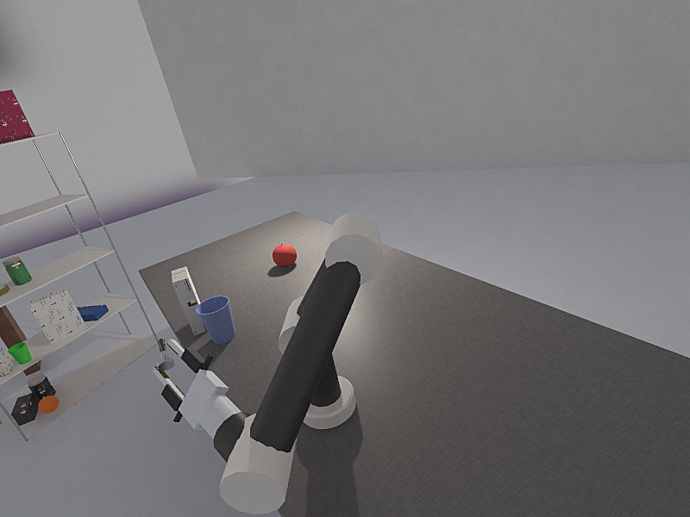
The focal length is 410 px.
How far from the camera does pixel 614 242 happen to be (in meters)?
2.419

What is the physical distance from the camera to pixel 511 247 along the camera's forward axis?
8.496 feet

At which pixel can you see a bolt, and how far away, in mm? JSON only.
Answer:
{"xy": [165, 360], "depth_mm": 739}

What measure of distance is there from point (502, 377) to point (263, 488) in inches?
19.39

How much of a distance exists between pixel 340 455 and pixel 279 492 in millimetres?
202

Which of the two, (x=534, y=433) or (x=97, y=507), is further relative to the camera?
(x=97, y=507)

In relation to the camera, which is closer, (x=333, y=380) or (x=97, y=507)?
(x=333, y=380)

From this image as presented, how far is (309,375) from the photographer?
564mm

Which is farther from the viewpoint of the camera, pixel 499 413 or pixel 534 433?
pixel 499 413

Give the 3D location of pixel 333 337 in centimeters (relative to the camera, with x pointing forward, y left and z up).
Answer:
(58.8, 1.7, -11.3)

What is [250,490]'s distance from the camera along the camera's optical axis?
516 millimetres

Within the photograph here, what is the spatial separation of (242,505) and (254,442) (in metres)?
0.080

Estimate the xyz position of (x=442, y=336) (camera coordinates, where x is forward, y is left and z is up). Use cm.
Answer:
(93.0, -22.2, -17.7)

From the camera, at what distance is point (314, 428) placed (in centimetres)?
75.9

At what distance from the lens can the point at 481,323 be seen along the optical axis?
37.25 inches

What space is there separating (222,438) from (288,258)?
0.839m

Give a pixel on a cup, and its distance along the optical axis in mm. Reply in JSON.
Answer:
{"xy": [217, 320], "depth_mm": 1025}

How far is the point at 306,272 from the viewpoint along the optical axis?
1.344 m

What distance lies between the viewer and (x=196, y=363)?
2.260 feet

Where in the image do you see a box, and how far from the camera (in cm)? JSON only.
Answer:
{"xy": [188, 298], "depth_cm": 107.9}
